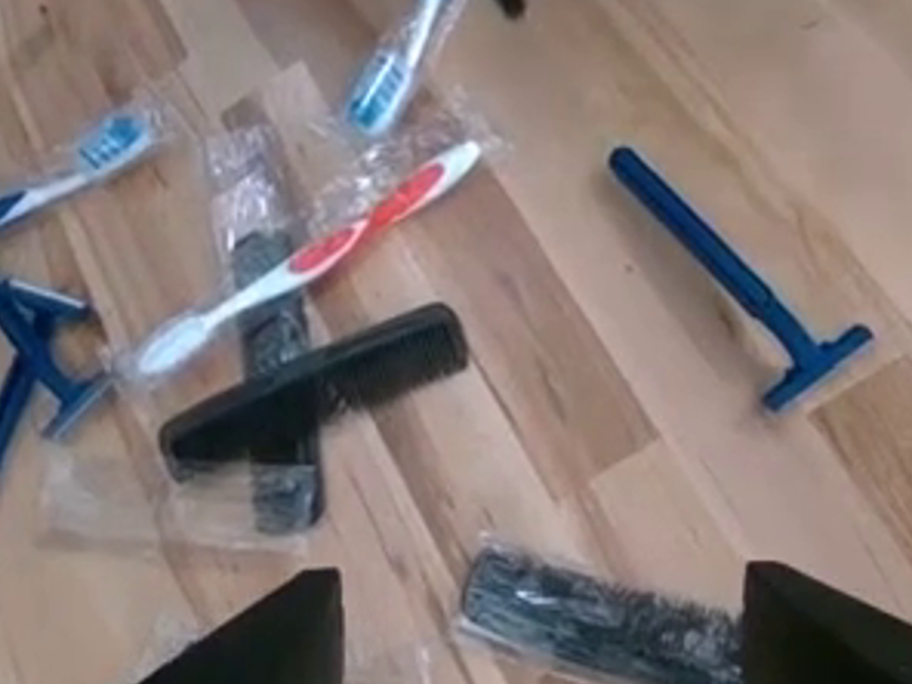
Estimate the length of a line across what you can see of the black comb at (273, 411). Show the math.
Physical size ≈ 12.8 cm
Edges: (166, 461), (460, 326)
Size in pixels = √((460 − 166)² + (461 − 326)²) = 324 px
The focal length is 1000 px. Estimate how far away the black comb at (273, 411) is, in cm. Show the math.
Depth = focal length × physical size / size in pixels = 1000 × 12.8 / 324 = 39.5 cm
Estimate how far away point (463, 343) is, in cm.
37.3
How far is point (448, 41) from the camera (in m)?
0.41
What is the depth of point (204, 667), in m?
0.08
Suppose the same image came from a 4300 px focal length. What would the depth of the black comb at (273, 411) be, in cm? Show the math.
Depth = focal length × physical size / size in pixels = 4300 × 12.8 / 324 = 169.9 cm
